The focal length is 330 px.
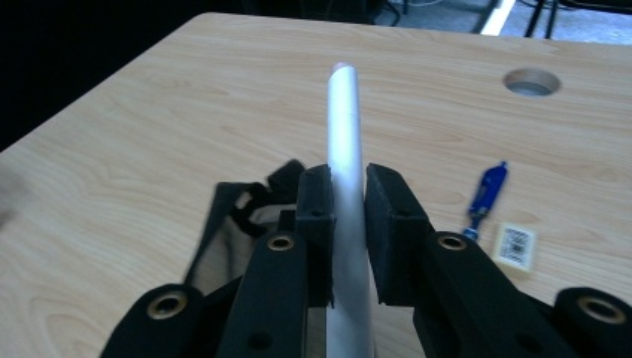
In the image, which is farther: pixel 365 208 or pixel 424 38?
pixel 424 38

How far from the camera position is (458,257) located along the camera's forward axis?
0.066m

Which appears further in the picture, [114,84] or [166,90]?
[114,84]

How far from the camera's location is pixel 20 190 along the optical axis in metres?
0.356

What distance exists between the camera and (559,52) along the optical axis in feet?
1.123

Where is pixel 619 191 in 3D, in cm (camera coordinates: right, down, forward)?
(21.8, 0.9, 23.1)

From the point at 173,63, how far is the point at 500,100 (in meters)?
0.444

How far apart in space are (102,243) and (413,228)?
0.990 ft

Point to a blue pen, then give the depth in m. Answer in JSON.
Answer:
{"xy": [483, 188], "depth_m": 0.245}

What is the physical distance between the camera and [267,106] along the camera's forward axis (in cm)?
37.3

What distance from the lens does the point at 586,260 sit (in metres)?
0.205

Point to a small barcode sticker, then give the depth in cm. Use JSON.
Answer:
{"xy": [516, 246], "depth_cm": 20.6}

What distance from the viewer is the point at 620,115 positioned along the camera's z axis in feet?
0.901

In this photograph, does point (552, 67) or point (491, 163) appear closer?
point (491, 163)

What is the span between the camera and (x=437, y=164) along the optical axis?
0.276 m

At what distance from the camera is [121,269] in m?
0.264

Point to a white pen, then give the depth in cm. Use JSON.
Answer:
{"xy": [346, 158], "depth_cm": 10.5}

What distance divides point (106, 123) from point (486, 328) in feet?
1.569

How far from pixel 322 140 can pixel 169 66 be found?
31.0cm

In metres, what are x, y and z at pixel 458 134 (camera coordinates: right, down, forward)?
(0.130, -0.040, 0.293)
